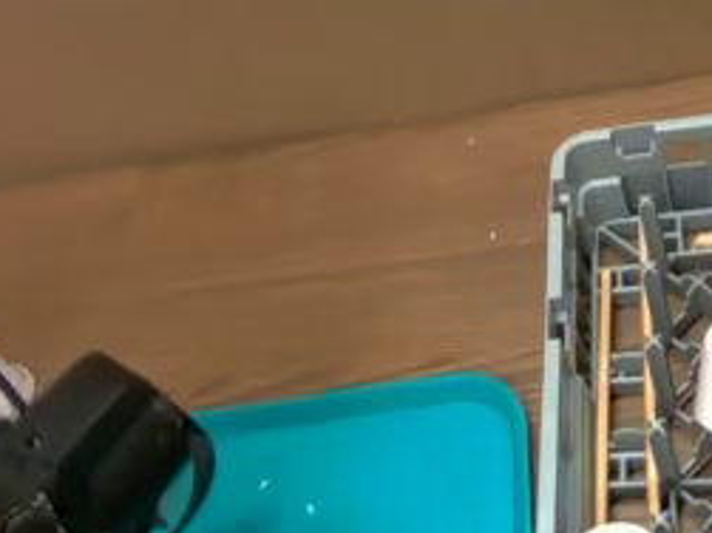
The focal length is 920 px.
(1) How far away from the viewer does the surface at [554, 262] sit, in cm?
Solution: around 55.7 centimetres
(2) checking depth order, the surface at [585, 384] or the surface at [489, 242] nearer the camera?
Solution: the surface at [585, 384]
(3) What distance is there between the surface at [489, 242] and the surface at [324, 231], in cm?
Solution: around 15.3 centimetres
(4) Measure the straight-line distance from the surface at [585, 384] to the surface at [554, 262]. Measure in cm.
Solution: around 8.1 centimetres
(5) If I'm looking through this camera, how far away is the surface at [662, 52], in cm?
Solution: around 72.6 centimetres
